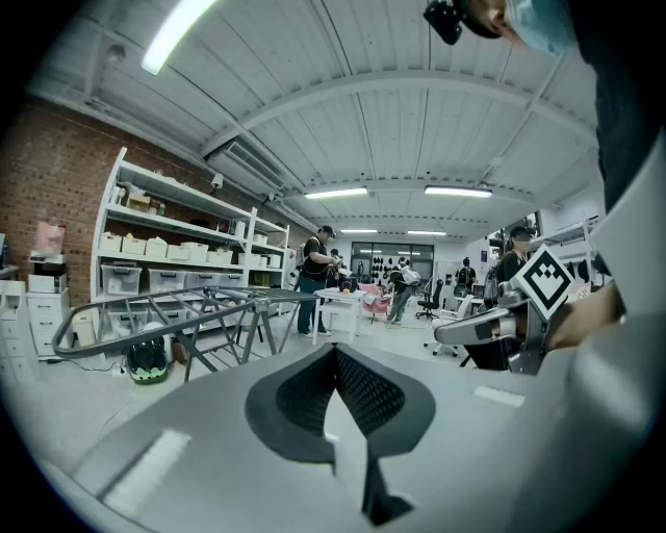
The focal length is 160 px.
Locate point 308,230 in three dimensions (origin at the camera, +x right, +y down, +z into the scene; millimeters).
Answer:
(-834, -1267, 5414)

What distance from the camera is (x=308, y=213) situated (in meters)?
4.87

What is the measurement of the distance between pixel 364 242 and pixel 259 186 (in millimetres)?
3789

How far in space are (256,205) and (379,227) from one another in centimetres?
365.3

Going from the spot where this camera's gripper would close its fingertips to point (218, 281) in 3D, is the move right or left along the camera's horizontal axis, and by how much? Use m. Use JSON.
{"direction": "left", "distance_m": 1.516}

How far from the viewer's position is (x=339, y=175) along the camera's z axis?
2.71m

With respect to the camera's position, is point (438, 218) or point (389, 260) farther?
point (389, 260)

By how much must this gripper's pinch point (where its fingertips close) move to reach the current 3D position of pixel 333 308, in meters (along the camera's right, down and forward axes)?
(0.008, 0.512, 1.967)

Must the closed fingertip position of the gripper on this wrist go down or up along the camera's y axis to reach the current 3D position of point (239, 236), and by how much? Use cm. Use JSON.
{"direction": "up", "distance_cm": 50.8}

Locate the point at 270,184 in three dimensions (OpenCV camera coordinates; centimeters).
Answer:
(-116.6, -153.7, 265.2)

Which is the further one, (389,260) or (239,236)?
(389,260)

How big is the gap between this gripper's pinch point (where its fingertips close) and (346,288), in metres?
2.07

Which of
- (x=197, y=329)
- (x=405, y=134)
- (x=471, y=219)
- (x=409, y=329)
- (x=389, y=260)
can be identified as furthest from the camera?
(x=389, y=260)

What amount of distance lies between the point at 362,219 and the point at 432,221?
2.15 metres

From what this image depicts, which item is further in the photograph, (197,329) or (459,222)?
(459,222)

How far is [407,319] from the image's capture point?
3.78 meters

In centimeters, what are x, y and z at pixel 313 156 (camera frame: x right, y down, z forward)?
(-30.0, -177.7, 223.4)

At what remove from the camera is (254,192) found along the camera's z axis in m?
2.87

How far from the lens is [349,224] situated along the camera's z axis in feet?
16.68

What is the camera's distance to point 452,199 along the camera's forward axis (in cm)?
286.3

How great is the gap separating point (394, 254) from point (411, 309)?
1.99 meters

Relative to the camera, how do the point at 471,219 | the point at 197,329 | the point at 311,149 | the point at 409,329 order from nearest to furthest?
the point at 197,329, the point at 311,149, the point at 409,329, the point at 471,219

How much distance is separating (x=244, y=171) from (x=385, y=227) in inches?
167.24

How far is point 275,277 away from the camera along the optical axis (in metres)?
3.24

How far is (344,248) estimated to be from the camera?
550.9 centimetres

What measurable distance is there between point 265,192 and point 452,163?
3370mm

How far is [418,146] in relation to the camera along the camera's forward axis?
1713 millimetres
